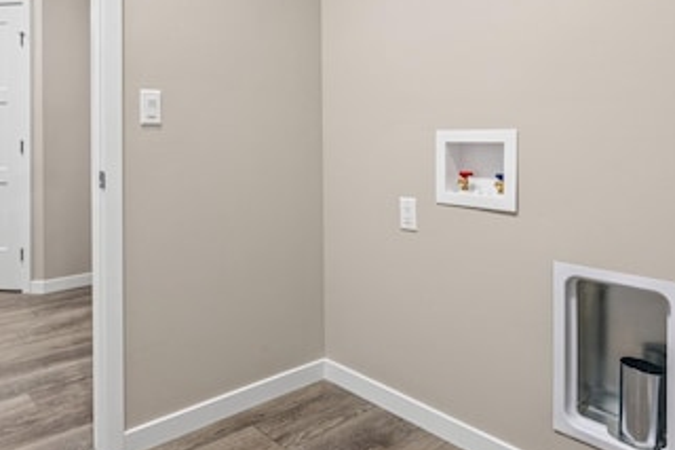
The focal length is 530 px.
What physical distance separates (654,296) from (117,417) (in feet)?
5.38

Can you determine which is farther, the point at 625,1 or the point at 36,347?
the point at 36,347

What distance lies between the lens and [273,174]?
6.98 ft

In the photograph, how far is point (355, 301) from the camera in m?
2.28

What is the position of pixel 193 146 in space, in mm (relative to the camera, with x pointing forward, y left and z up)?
(1862, 532, 290)

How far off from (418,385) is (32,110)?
3.19 meters

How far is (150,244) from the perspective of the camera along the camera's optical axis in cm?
180

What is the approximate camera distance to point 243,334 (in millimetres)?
2126

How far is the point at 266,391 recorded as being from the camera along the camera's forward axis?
2.22m

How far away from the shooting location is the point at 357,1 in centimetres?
204

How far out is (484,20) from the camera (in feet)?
5.51

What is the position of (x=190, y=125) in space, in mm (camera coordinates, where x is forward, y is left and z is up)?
(1844, 537, 365)

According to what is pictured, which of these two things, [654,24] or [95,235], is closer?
[654,24]

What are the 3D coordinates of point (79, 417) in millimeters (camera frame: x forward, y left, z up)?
(2069, 1003, -719)

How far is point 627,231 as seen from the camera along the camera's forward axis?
150 cm

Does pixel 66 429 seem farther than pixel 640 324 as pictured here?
Yes

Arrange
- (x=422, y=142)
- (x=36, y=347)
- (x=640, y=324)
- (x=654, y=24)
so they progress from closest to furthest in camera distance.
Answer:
(x=654, y=24) → (x=640, y=324) → (x=422, y=142) → (x=36, y=347)

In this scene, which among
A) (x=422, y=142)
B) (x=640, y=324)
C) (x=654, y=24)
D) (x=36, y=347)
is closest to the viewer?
(x=654, y=24)

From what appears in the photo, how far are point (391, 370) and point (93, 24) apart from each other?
65.2 inches

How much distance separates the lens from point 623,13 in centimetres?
141

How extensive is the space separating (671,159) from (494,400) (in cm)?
92

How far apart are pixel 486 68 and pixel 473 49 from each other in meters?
0.08

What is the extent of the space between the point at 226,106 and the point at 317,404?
1.22 meters
